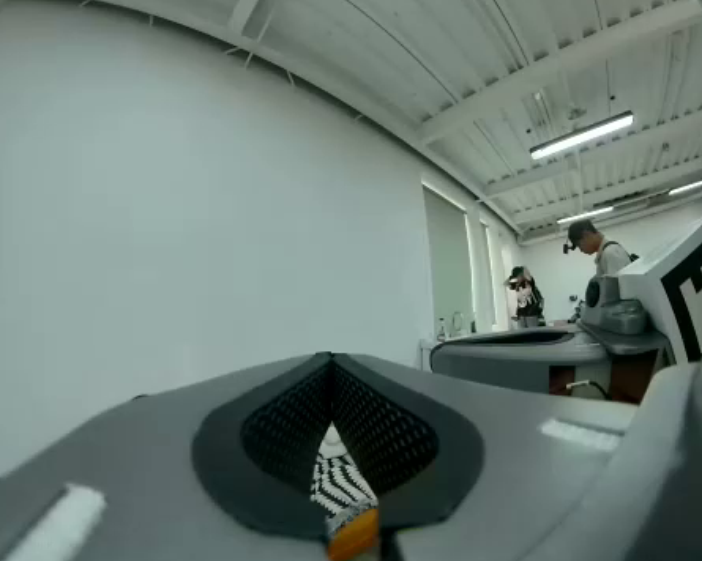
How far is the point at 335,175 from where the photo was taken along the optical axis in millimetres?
1566

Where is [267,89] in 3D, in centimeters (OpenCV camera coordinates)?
(-56.5, -129.3, 124.0)

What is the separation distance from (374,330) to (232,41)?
7.068ft

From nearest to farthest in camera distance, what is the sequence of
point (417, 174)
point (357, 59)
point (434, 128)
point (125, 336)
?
point (125, 336) → point (357, 59) → point (434, 128) → point (417, 174)

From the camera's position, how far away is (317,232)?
4.682 feet

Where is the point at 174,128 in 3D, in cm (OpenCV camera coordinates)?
(-90.5, -75.0, 87.2)

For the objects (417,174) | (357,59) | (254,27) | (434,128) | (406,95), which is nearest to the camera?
(254,27)

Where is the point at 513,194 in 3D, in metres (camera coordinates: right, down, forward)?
(2.929, -1.433, 3.635)

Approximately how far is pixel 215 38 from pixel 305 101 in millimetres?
816

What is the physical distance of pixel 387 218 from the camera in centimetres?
188.5

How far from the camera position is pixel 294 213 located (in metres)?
1.327

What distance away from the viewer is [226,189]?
41.94 inches

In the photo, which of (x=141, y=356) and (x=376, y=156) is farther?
(x=376, y=156)

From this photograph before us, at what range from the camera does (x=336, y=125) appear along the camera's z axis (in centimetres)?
163.0

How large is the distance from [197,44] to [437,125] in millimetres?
2124

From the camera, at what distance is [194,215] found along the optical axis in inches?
37.79

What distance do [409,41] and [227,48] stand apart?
1297mm

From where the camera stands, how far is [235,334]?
1.060m

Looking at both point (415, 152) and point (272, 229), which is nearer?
point (272, 229)

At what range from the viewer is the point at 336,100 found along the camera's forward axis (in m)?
1.662

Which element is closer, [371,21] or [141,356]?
[141,356]

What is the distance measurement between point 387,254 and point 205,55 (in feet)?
6.287

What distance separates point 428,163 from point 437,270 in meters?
1.282
